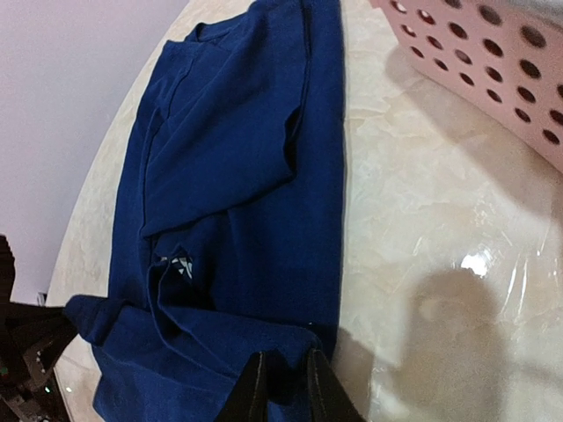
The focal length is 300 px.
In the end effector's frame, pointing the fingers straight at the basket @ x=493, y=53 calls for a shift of 7.0 cm right and 10.4 cm up.
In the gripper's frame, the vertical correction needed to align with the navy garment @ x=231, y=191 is 2.2 cm up.
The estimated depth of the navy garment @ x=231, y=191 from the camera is 17.9 cm.
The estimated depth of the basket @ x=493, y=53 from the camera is 7.4 cm.
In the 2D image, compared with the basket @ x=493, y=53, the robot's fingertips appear lower.
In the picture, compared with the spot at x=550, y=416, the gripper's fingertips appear higher.
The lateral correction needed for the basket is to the right.
